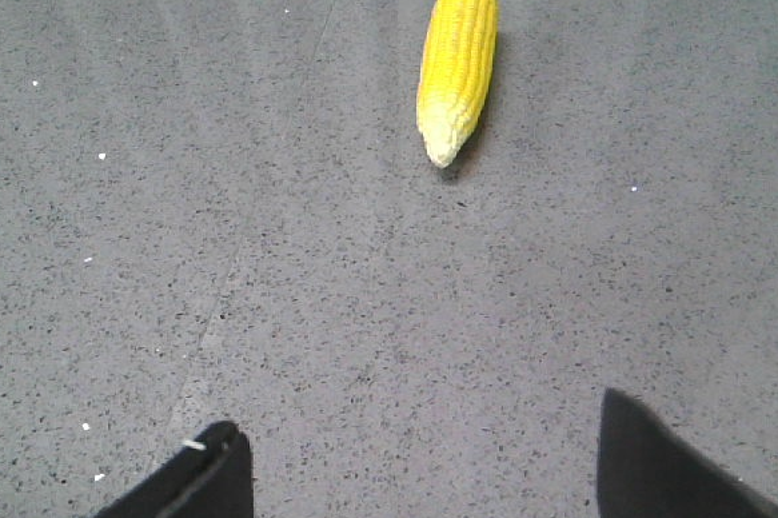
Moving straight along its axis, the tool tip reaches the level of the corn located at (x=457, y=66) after 13.3in.
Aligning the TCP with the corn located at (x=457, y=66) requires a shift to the right.
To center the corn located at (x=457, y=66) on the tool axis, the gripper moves 0.8in right and 2.1in up.
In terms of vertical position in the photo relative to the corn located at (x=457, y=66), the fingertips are further down.
